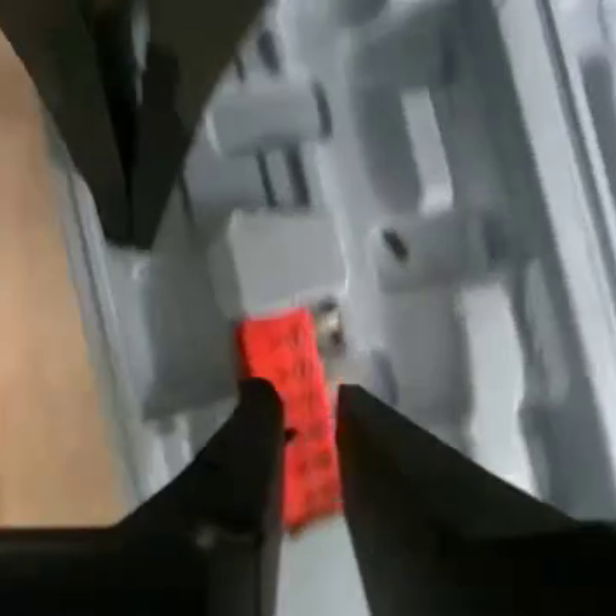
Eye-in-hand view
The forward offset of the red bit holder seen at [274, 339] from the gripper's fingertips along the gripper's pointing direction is 1.5 inches.
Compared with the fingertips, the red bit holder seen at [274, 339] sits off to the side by 0.3 inches left.
